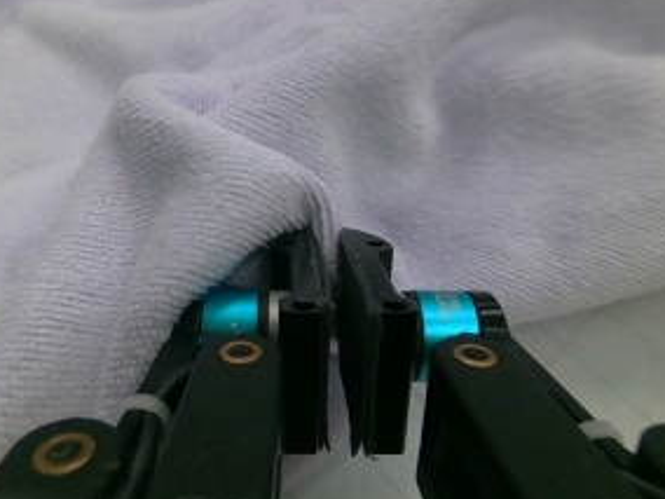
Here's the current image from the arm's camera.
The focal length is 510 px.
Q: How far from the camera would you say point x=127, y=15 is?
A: 19.1 centimeters.
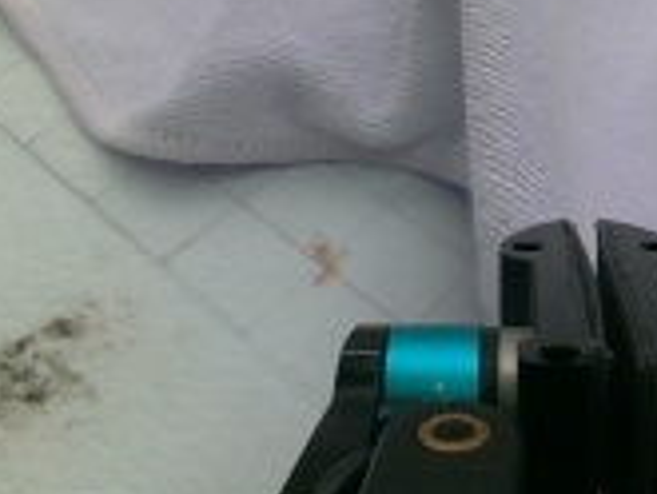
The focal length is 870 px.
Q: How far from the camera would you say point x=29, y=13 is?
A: 22.7 centimeters.
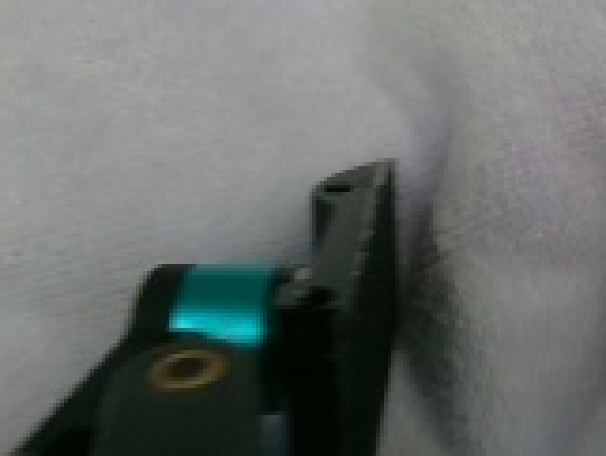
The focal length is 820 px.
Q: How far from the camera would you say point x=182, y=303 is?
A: 8.2 centimeters.
